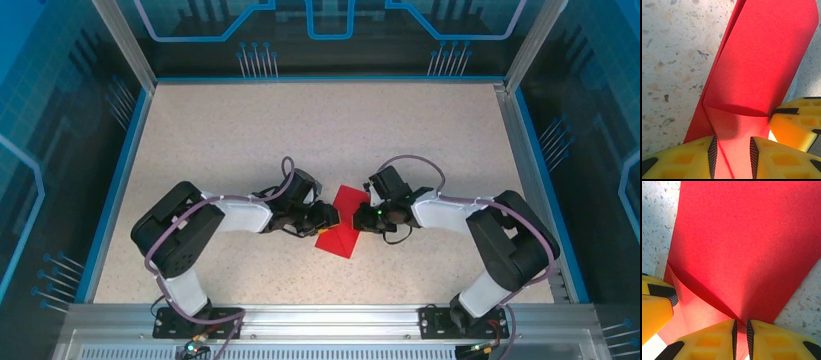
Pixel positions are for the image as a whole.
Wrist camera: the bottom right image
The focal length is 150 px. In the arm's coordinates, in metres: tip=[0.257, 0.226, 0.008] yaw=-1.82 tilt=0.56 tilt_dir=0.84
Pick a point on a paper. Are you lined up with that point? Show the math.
Paper: pixel (751, 244)
Spot straight below the gripper: (744, 324)
Gap right in the picture ≈ 0.006 m
Gap up in the picture ≈ 0.051 m
Picture right, in the arm's axes = (cos(yaw), sin(yaw)) = (cos(-1.82), sin(-1.82)) = (-0.247, -0.969)
Picture up, in the arm's axes = (-sin(yaw), cos(yaw)) = (0.969, -0.247)
Move = gap right · picture right + gap up · picture up = 0.006 · (-0.247, -0.969) + 0.051 · (0.969, -0.247) = (0.048, -0.018) m
Goal = tip + move = (0.257, 0.226) + (0.048, -0.018) = (0.305, 0.208) m
Length of the move = √(0.048² + (-0.018)²) = 0.051 m
Lined up (within 0.02 m)? 0.051 ≥ 0.02, so no
